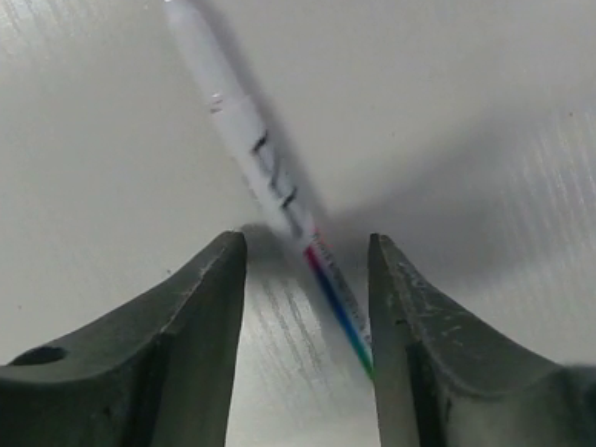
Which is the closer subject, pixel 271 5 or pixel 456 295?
pixel 271 5

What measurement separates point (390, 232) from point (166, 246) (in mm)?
55

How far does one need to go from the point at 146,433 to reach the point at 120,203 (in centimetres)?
8.3

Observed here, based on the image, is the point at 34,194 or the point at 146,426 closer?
the point at 146,426

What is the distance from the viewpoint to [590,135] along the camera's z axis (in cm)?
13.1

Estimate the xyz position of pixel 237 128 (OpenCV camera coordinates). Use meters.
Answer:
(-0.014, -0.022, 0.138)

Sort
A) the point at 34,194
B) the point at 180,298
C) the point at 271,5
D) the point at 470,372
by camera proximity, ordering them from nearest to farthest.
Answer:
the point at 470,372
the point at 180,298
the point at 271,5
the point at 34,194

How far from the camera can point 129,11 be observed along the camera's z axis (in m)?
0.129

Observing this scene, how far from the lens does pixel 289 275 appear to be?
15.2cm

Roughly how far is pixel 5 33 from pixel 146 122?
3.6 centimetres

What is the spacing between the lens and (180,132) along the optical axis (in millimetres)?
140

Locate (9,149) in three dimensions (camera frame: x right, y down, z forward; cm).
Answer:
(-6.8, -1.8, 14.5)

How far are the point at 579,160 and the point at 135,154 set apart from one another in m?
0.103

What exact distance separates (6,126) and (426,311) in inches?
4.22

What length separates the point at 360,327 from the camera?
0.157 meters

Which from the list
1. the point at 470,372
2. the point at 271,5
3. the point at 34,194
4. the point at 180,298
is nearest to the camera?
the point at 470,372

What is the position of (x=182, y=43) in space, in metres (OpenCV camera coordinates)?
(-0.025, -0.040, 0.131)

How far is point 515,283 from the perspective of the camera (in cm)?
14.8

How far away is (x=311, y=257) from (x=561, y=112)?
0.221ft

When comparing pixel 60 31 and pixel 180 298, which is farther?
pixel 60 31

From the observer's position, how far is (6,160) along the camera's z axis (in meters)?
0.147

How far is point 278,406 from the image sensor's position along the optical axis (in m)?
0.169

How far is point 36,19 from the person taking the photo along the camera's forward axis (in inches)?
5.20
